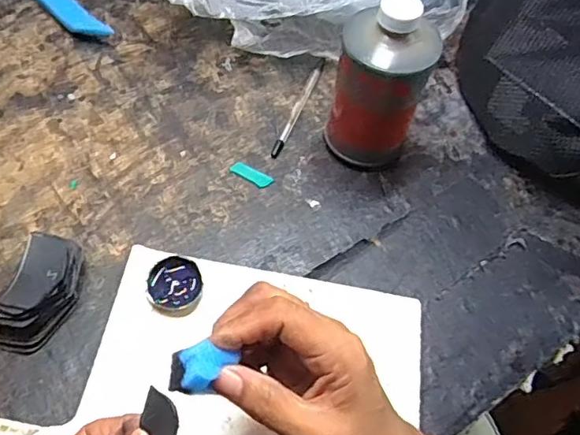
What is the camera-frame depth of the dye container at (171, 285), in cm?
39.9
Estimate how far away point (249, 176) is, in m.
0.49
